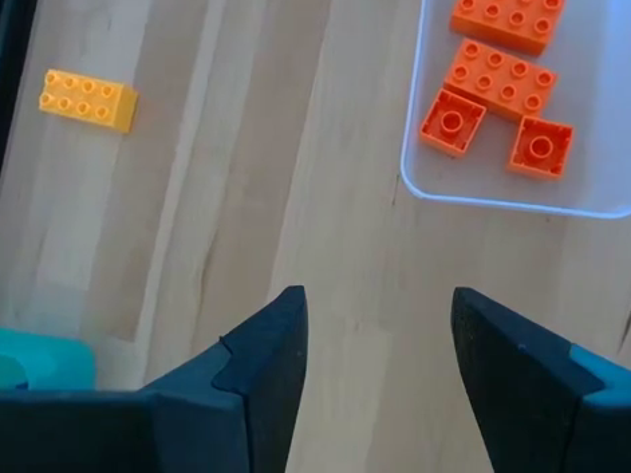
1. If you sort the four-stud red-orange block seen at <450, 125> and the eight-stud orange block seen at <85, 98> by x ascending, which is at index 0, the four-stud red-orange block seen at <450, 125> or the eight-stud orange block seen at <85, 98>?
the eight-stud orange block
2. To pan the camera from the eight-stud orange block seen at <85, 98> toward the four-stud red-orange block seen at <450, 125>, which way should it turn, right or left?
right
